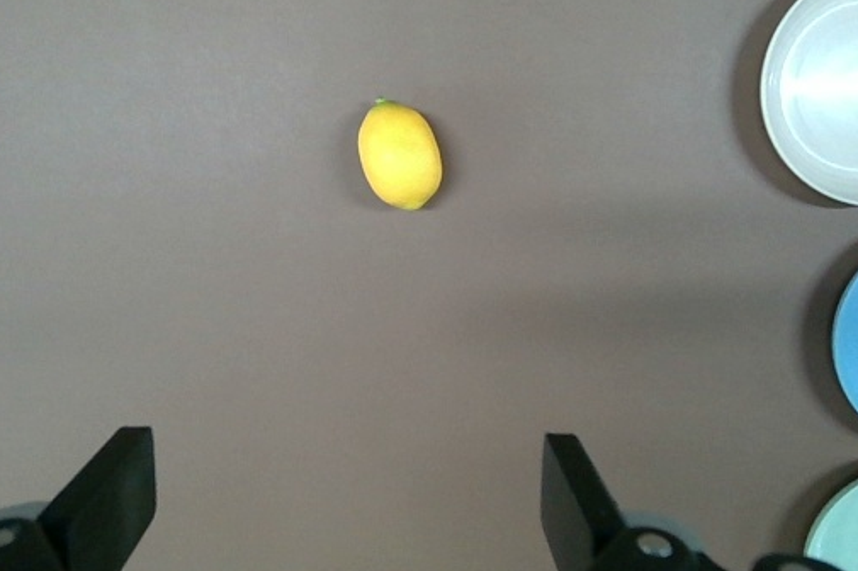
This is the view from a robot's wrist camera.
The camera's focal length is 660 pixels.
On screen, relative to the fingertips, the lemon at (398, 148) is higher.
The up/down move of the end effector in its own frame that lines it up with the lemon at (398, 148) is 0.08 m up.
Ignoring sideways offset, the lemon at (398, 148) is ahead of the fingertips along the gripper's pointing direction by 0.35 m.
